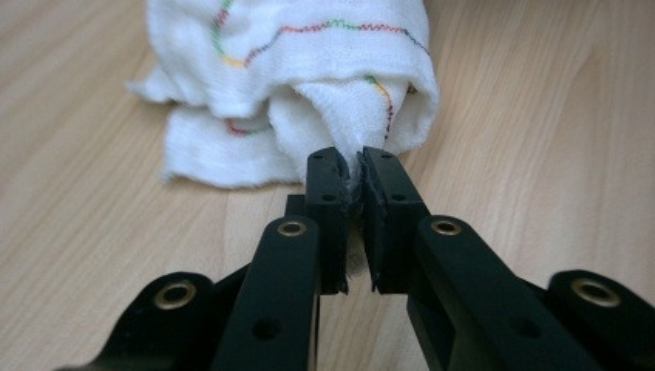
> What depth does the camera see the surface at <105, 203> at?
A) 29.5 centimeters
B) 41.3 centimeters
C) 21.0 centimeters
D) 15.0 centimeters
D
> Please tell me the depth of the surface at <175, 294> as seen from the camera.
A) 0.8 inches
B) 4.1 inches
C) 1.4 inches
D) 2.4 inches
D
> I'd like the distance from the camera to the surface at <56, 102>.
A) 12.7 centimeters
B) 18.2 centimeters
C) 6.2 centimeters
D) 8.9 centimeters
B
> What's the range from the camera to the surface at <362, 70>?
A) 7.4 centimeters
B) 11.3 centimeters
B
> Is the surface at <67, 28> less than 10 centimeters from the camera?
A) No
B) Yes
A
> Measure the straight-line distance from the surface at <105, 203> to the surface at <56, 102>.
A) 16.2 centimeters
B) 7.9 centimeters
B
